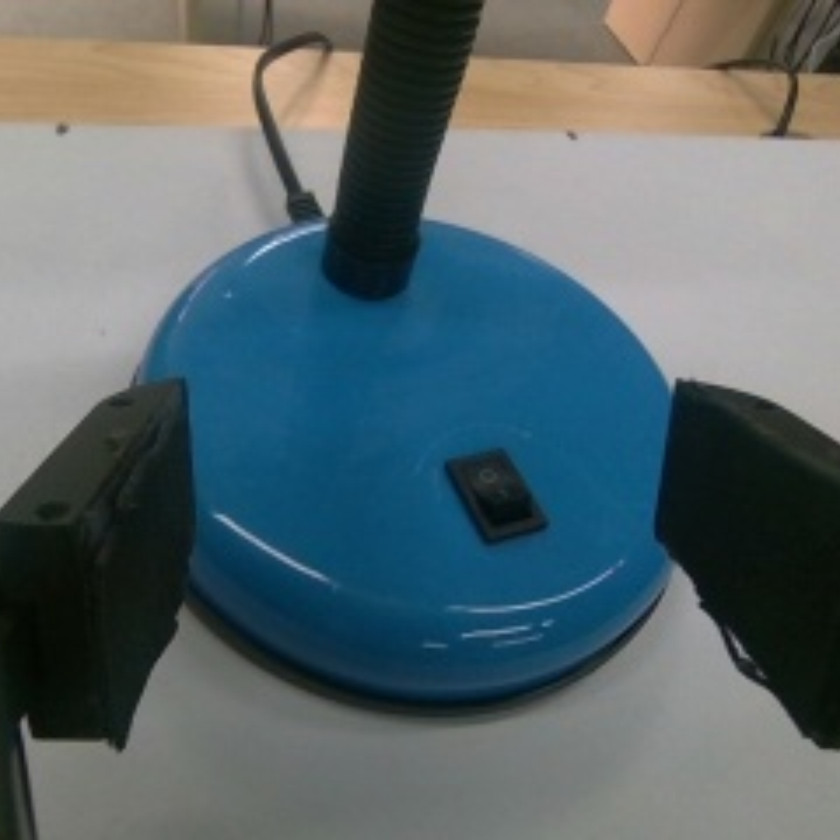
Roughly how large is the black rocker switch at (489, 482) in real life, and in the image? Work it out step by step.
Real span ≈ 1.9 cm
Endpoints: (474, 456), (517, 532)
Span in pixels = √((517 - 474)² + (532 - 456)²) = 87 px
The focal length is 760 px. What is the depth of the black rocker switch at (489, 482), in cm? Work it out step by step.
Depth = focal length × real span / span in pixels = 760 × 1.9 / 87 = 16.6 cm
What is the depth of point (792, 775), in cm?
16.3
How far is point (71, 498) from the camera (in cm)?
7.1
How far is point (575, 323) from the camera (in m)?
0.205
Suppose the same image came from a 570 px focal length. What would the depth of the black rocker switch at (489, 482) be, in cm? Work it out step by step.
Depth = focal length × real span / span in pixels = 570 × 1.9 / 87 = 12.4 cm
